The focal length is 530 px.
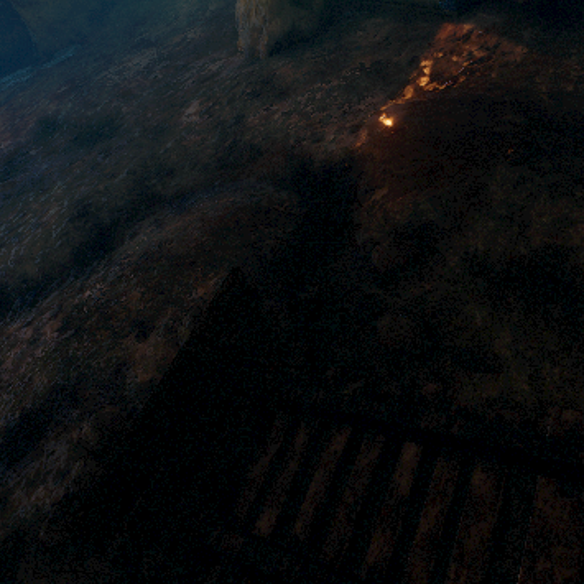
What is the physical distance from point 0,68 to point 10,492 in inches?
651

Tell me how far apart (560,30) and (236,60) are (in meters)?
4.48

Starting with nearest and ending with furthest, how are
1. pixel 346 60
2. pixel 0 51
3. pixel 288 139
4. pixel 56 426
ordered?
pixel 56 426 → pixel 288 139 → pixel 346 60 → pixel 0 51

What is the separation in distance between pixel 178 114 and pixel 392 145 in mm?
3670

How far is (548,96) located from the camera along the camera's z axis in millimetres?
3528

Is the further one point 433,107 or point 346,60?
point 346,60

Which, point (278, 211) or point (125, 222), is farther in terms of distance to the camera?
point (125, 222)

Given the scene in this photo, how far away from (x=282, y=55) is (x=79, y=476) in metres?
5.20

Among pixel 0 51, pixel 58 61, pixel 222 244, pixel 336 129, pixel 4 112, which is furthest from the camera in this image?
pixel 0 51

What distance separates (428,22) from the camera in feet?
17.2

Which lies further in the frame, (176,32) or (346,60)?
(176,32)

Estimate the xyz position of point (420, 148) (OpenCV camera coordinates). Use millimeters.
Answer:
(907, -1018, 3597)

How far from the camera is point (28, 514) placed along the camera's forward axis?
3.00 metres

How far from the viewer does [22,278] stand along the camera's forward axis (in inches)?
209

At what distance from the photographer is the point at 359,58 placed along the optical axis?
209 inches

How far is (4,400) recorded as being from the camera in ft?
12.5

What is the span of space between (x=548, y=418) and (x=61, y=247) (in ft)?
15.2

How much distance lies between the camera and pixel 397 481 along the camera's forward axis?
2.26m

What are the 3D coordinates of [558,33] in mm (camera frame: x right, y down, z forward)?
(2166, -2106, 4030)

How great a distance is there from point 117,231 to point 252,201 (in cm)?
160

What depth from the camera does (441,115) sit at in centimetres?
380

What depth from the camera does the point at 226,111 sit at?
19.4 feet

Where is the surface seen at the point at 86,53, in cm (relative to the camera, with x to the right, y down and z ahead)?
(-481, -565, 1221)
